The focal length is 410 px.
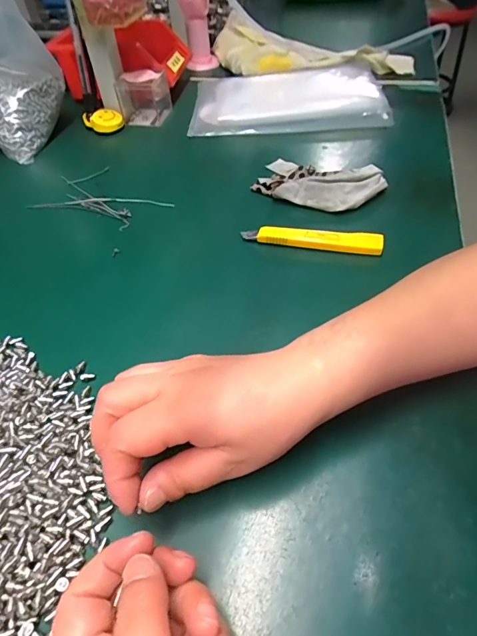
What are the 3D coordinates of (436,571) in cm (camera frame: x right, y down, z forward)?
(10.2, 13.1, 21.3)

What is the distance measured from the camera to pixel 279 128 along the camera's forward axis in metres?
0.538

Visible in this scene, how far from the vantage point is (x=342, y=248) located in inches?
14.78

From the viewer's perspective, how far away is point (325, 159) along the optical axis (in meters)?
0.507

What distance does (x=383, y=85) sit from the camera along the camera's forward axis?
592mm

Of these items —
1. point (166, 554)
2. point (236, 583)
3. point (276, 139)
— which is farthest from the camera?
point (276, 139)

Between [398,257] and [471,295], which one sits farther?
[398,257]

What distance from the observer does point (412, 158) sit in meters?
0.469

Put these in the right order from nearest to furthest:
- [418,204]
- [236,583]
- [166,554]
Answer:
[166,554], [236,583], [418,204]

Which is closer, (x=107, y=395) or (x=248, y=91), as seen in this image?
(x=107, y=395)

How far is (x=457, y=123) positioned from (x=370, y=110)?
222.6 centimetres

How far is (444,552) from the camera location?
0.718 ft

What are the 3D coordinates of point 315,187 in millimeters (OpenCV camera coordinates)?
(78, -134, 420)

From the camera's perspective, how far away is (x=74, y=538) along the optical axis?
23.3 centimetres

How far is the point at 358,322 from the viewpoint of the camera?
0.255 m

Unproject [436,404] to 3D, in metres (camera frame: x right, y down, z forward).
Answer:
(0.131, 0.057, 0.272)

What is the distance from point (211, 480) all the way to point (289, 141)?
44.7cm

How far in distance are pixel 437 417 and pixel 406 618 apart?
0.380 feet

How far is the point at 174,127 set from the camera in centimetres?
56.3

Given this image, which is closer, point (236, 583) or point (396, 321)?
point (236, 583)

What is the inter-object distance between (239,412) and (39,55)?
53.9 cm

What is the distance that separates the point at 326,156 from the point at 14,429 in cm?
44.1
